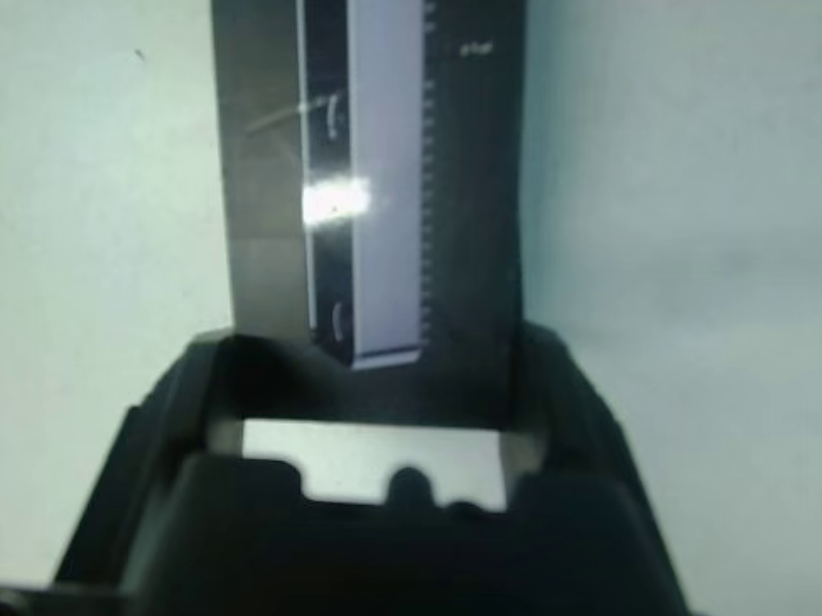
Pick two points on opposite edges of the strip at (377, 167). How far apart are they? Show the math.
True size ≈ 1.4 cm
Endpoints: (351, 167), (422, 167)
Size in the image = 422 - 351 = 71 px
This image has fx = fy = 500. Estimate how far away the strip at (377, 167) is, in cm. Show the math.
Distance = focal length × true size / size in the image = 500 × 1.4 / 71 = 9.9 cm
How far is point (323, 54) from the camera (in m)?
0.094
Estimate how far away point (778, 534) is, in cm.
14.1
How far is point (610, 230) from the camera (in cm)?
12.6
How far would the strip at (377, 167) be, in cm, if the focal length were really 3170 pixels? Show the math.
Distance = focal length × true size / size in the image = 3170 × 1.4 / 71 = 62.5 cm
